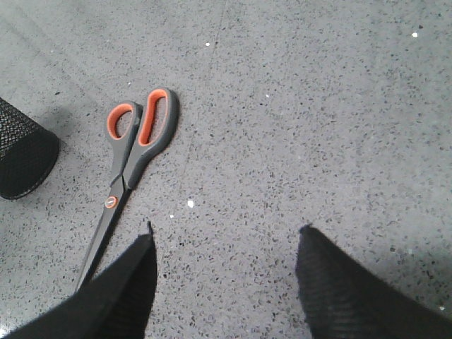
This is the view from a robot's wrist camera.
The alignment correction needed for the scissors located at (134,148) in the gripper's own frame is 0.08 m left and 0.03 m down.
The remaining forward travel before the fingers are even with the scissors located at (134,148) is 0.20 m.
